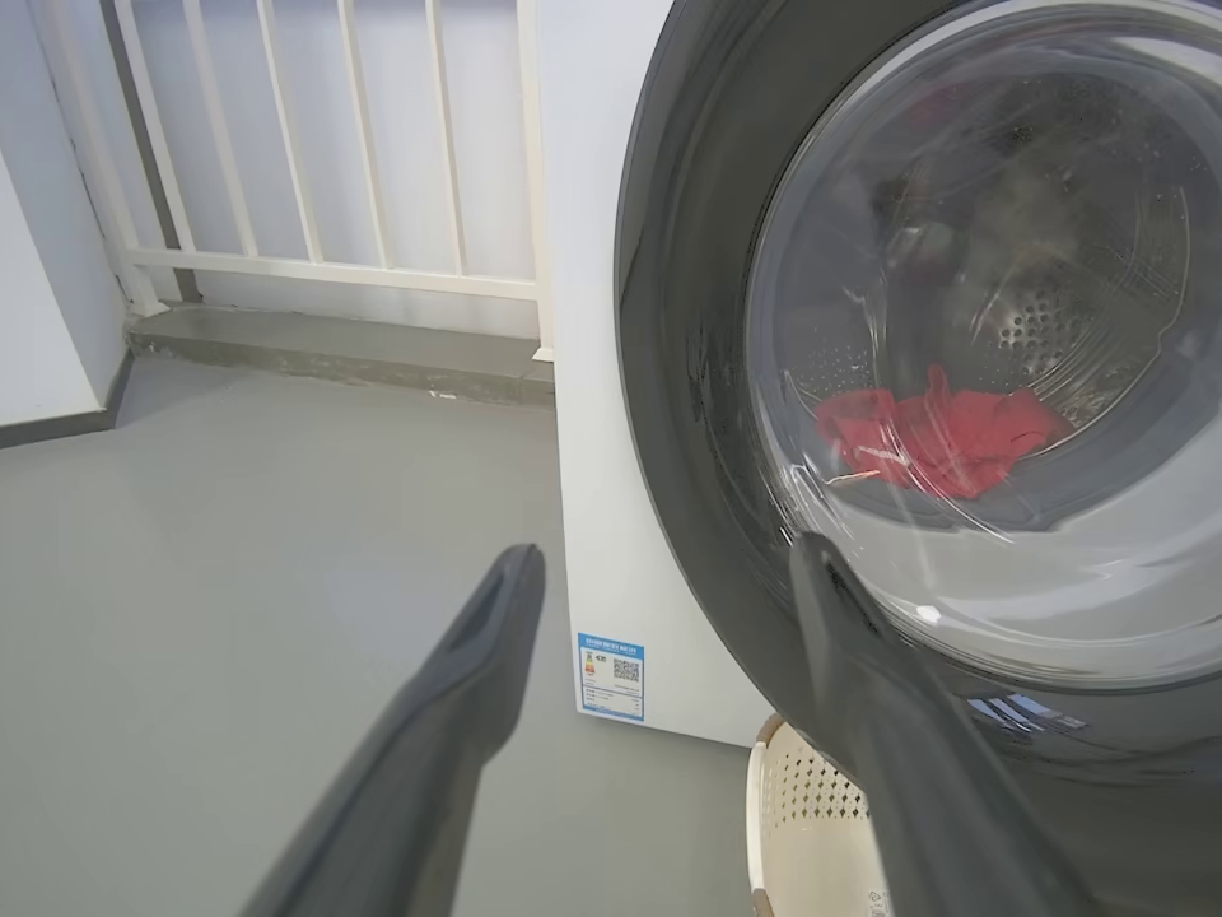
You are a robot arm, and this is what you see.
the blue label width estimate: 6 centimeters
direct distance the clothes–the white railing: 103 centimeters
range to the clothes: 45 centimeters
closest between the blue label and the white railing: the blue label
